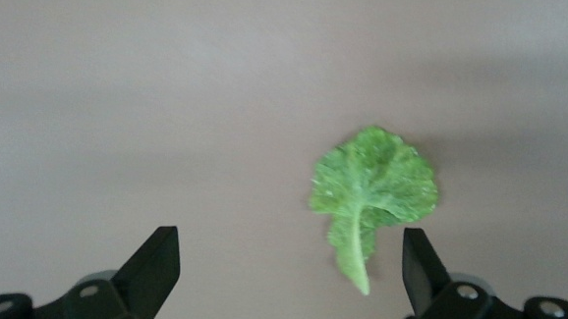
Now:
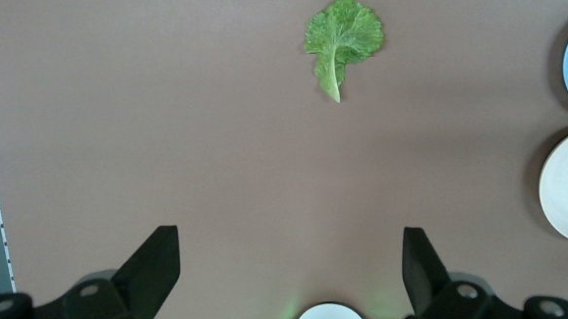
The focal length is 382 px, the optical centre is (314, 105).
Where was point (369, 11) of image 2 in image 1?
[413, 152]
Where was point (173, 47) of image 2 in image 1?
[116, 194]
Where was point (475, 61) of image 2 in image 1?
out of view
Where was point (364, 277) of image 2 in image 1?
out of view
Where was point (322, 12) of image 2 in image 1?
[338, 149]
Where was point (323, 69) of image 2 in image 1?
[341, 236]
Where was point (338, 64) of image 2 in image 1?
[365, 229]
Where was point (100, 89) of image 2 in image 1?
[16, 250]
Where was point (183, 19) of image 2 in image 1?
[129, 154]
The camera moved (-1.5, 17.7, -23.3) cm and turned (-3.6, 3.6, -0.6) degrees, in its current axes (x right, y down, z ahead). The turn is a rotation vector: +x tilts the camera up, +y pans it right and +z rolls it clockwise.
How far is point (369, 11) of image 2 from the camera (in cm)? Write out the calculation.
Same point in image 1: (413, 152)
Lens distortion: small
Corrected for the turn = (413, 152) rotated by (3.6, -3.6, 0.6) degrees = (387, 128)
Parallax in y = 128 - 11 = 117 px
Pixels from centre = 128 - 105 = 23 px
Depth = (focal length * move down - pixels from centre * move ahead) / parallax = (382 * 17.7 - 23 * (-23.3)) / 117 = (6761.4 - (-535.9)) / 117 = 7297.3 / 117 = 62.4 cm
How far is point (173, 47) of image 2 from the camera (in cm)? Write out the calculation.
Same point in image 1: (116, 194)
Lens distortion: small
Corrected for the turn = (116, 194) rotated by (3.6, -3.6, 0.6) degrees = (86, 169)
Parallax in y = 169 - 47 = 122 px
Pixels from centre = 169 - 105 = 64 px
Depth = (focal length * move down - pixels from centre * move ahead) / parallax = (382 * 17.7 - 64 * (-23.3)) / 122 = (6761.4 - (-1491.2)) / 122 = 8252.6 / 122 = 67.6 cm
